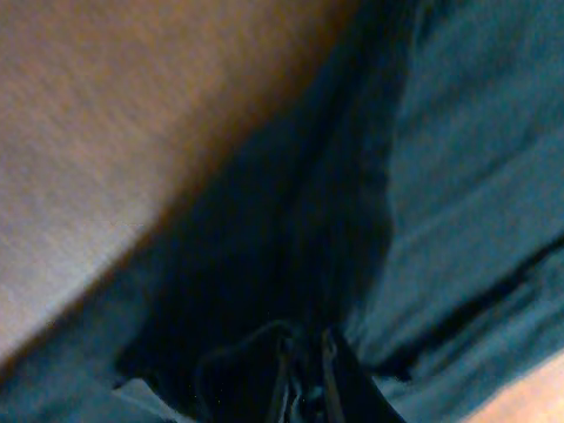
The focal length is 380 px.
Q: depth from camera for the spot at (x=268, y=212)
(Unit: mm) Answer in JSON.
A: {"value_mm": 140}
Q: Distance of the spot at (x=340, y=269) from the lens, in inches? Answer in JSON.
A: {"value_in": 6.2}
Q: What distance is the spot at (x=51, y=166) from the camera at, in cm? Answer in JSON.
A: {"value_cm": 11.5}
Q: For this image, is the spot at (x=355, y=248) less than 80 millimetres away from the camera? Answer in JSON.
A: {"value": false}
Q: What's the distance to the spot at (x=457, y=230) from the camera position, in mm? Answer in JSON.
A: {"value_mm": 169}
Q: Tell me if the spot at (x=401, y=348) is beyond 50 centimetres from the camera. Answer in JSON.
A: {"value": false}
